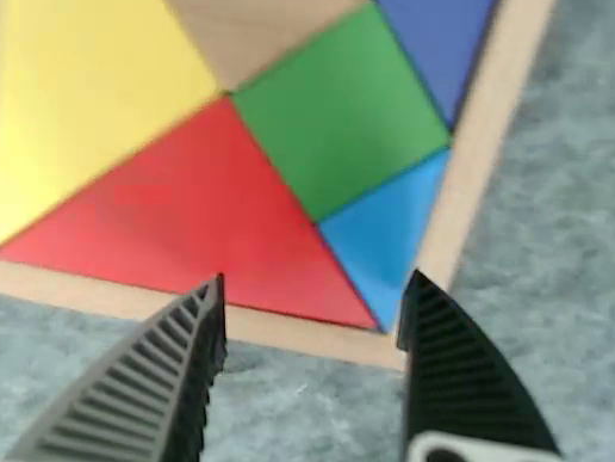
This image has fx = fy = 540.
1. Can I get the width of the green square?
3.6 centimeters.
2. Give the depth of the wood-coloured triangle at (x=233, y=14) relative to the camera.
11.3 centimeters.
3. Work out how far the red triangle at (x=192, y=225) is from the square wooden tray at (x=495, y=116).
7.3 centimeters.
